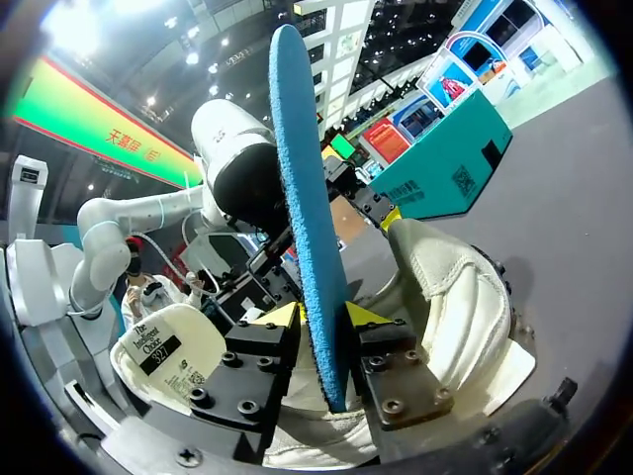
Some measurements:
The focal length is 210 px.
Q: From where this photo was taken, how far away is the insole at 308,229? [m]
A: 0.074 m
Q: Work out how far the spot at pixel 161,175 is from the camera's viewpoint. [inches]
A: 195.2 in
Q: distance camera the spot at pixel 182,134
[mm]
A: 4915 mm
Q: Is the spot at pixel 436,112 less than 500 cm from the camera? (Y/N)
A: N
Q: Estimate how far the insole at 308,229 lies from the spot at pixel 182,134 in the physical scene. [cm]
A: 702.1 cm
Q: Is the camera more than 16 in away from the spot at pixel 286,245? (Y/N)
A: N
